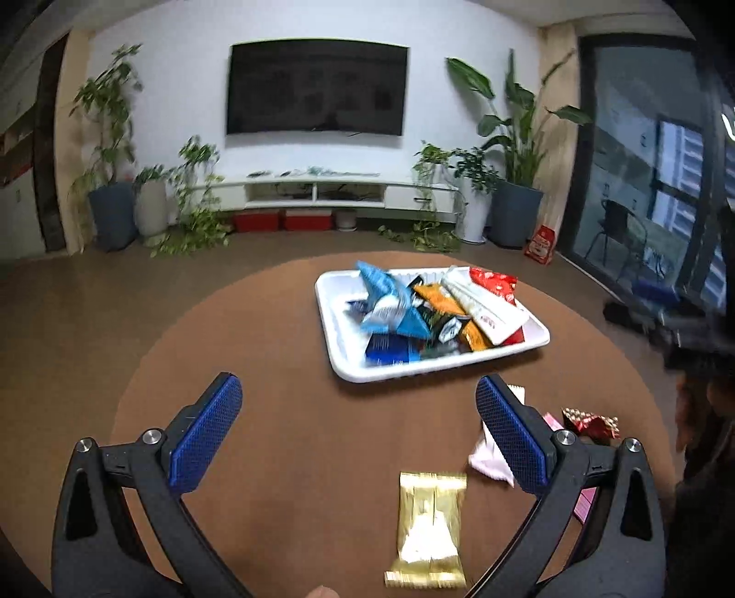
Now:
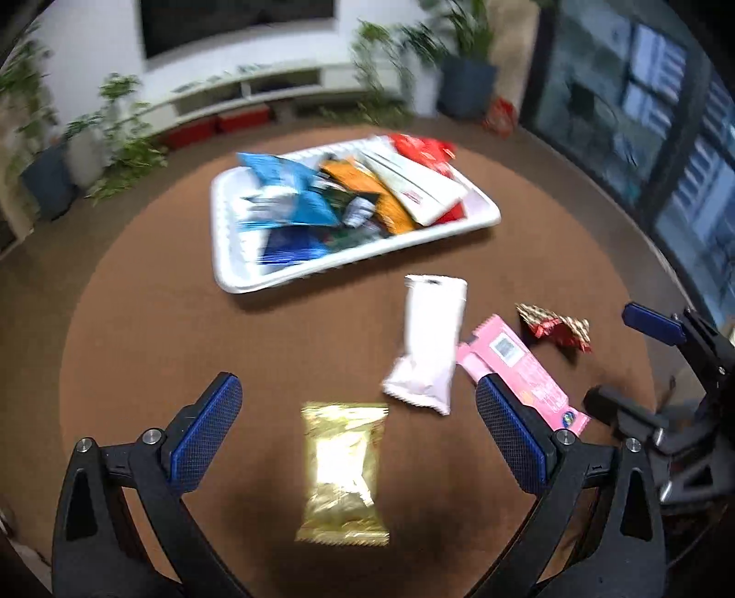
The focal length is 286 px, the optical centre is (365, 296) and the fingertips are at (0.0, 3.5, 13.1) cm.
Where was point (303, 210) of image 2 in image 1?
[408, 322]
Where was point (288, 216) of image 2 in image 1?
[396, 325]
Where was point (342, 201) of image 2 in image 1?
[433, 319]
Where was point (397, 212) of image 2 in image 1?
[474, 332]
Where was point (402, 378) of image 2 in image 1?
[481, 457]
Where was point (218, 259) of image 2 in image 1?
[331, 348]
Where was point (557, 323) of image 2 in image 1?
[593, 418]
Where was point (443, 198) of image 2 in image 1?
[510, 323]
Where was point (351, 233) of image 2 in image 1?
[438, 347]
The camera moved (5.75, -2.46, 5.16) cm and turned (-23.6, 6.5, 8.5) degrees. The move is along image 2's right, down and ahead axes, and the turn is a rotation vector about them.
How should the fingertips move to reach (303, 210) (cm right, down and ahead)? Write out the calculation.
In image 1: (408, 322)
Lens distortion: small
Corrected for the turn = (408, 322) rotated by (23.6, -6.5, -8.5) degrees = (371, 197)
Disparity in x = 371 - 303 = 68 px
Pixels from centre = 371 - 365 = 6 px
Depth = (focal length * move right - pixels from centre * move ahead) / disparity = (286 * 5.75 - 6 * 5.16) / 68 = (1644.5 - 30.96) / 68 = 1613.54 / 68 = 23.7 cm
Right of the camera ≈ -5.4 cm
Down from the camera ≈ -7.5 cm
Offset = (right, down, depth) - fingertips = (-5.4, -7.5, 23.7) - (0.0, 3.5, 13.1) = (-5.4, -11.0, 10.6) cm
Between the fingers? no
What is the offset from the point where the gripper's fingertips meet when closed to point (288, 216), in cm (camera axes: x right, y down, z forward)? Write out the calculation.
In image 1: (396, 325)
Lens distortion: small
Corrected for the turn = (396, 325) rotated by (23.6, -6.5, -8.5) degrees = (359, 202)
Disparity in x = 359 - 288 = 71 px
Pixels from centre = 359 - 365 = -6 px
Depth = (focal length * move right - pixels from centre * move ahead) / disparity = (286 * 5.75 - (-6) * 5.16) / 71 = (1644.5 - (-30.96)) / 71 = 1675.46 / 71 = 23.6 cm
Right of the camera ≈ -6.7 cm
Down from the camera ≈ -6.9 cm
Offset = (right, down, depth) - fingertips = (-6.7, -6.9, 23.6) - (0.0, 3.5, 13.1) = (-6.7, -10.4, 10.5) cm
Between the fingers? no
